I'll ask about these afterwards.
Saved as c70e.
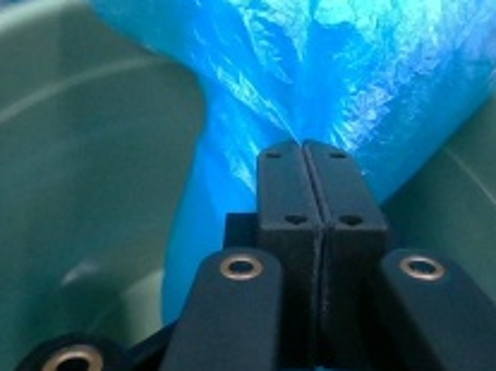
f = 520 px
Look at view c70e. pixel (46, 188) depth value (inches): 7.8
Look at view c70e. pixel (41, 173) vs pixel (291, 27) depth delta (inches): 2.2
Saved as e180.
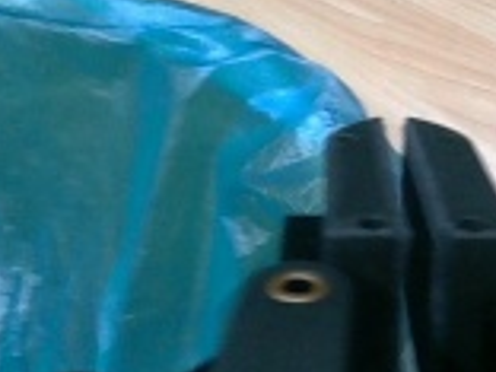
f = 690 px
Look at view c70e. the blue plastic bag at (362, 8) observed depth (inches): 5.4
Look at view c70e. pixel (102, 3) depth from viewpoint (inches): 6.4
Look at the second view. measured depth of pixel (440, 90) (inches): 15.0
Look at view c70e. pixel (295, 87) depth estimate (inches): 5.3
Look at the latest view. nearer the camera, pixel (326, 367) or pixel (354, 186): pixel (326, 367)
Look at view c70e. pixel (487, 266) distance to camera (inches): 6.9
